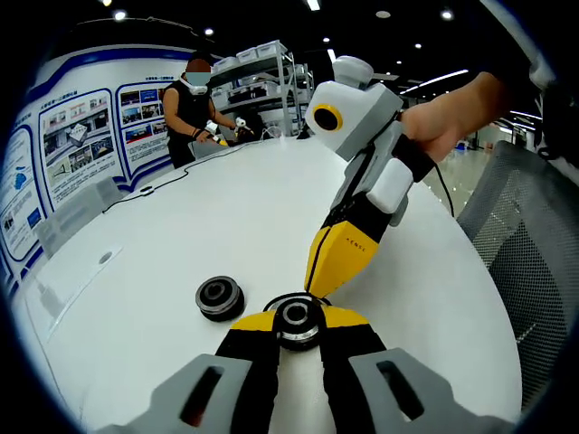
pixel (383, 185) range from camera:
4.0 inches.
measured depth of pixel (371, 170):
4.5 inches.
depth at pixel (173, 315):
5.6 inches.
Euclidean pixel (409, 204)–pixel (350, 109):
8.8 inches.
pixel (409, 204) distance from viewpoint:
11.1 inches.
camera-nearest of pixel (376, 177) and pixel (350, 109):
Pixel (376, 177).
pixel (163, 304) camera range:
6.1 inches.
